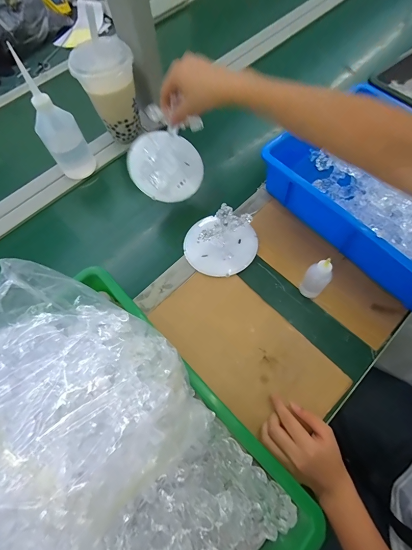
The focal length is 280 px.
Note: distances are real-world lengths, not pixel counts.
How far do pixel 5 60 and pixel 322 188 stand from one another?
956 mm

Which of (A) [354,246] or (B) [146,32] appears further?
(B) [146,32]

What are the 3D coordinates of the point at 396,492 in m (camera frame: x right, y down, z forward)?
(0.283, 0.323, 0.424)

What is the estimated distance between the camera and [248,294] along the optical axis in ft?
1.541

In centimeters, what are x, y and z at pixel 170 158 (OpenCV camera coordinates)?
(-6.3, -20.3, 49.7)

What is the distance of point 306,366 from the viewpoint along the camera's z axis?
0.423m

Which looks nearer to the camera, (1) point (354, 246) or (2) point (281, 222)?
(1) point (354, 246)

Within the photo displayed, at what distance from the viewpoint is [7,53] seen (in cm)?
80.5

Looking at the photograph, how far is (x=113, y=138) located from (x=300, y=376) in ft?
2.040

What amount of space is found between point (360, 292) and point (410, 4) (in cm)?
111.8

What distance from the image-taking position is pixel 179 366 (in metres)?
0.320

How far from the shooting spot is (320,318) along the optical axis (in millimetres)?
449

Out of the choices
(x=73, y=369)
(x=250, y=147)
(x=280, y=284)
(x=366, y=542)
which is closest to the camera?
(x=73, y=369)

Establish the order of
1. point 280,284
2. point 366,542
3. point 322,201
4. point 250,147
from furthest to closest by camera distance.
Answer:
point 250,147 → point 280,284 → point 322,201 → point 366,542

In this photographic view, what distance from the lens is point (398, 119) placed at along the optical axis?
0.856 feet

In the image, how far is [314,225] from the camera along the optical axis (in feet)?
1.660

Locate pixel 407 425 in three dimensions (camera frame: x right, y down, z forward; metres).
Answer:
(0.339, 0.252, 0.478)

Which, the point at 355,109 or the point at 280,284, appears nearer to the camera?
the point at 355,109

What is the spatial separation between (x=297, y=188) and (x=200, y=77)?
0.703ft

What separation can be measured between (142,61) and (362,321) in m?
0.620

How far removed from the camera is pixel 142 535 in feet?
0.970

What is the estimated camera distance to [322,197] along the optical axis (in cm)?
43.3

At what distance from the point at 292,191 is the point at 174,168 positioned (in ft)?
0.682
